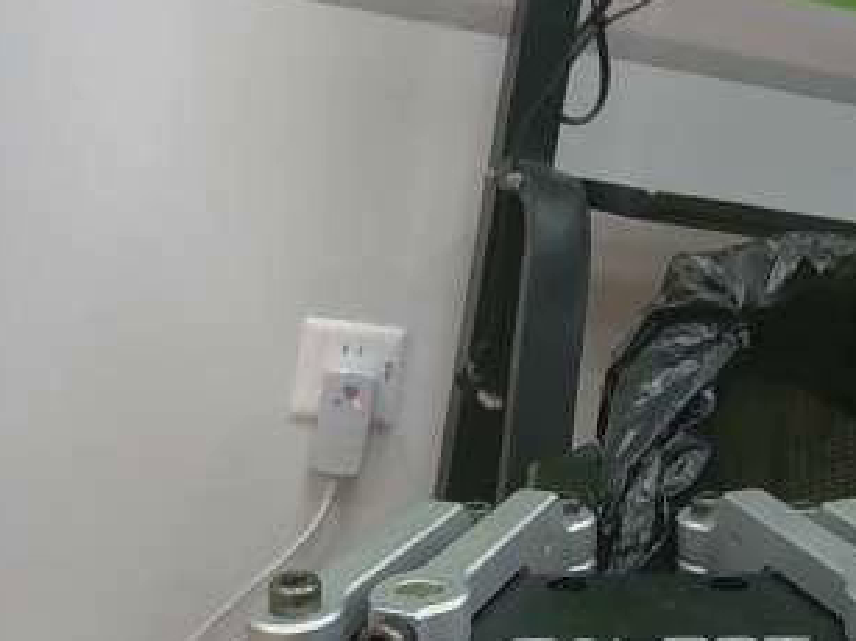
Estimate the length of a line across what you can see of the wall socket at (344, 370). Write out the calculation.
Physical span ≈ 8.4 cm
Edges: (297, 365), (399, 376)
Span in the image = √((399 − 297)² + (376 − 365)²) = 103 px
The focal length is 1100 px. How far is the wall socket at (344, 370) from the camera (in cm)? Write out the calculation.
Depth = focal length × physical span / span in the image = 1100 × 8.4 / 103 = 89.7 cm
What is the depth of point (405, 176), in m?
0.911
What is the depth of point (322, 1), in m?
0.880
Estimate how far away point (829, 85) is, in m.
1.003
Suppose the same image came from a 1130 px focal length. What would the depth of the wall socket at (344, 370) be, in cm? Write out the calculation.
Depth = focal length × physical span / span in the image = 1130 × 8.4 / 103 = 92.2 cm
